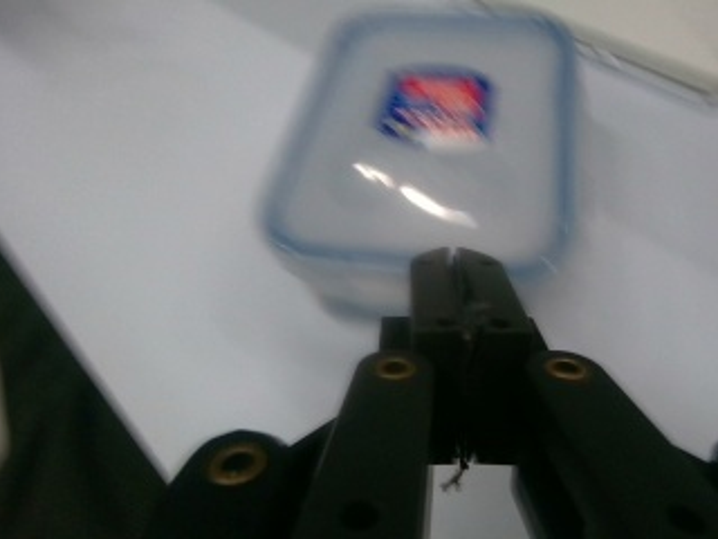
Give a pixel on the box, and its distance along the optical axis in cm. (422, 158), 14.4 cm
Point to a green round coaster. not in this picture
